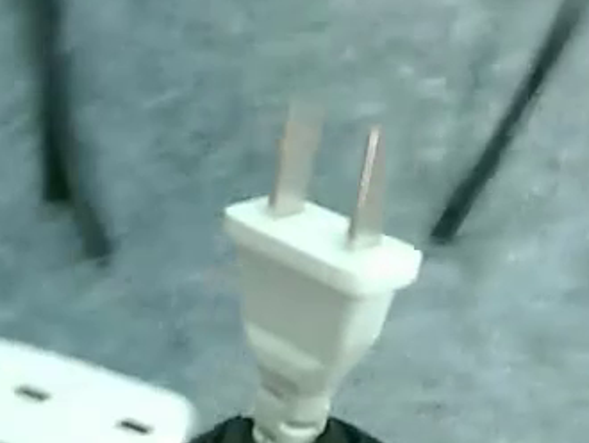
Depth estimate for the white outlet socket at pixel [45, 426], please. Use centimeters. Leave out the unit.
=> 16
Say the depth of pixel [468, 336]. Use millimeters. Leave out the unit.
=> 175
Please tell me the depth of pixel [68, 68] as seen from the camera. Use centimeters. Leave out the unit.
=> 19
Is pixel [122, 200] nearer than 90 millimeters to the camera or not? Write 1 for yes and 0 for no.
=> 0
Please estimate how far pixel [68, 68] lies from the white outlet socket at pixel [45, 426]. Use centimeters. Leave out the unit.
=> 8
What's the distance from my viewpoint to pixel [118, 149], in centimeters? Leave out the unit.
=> 18
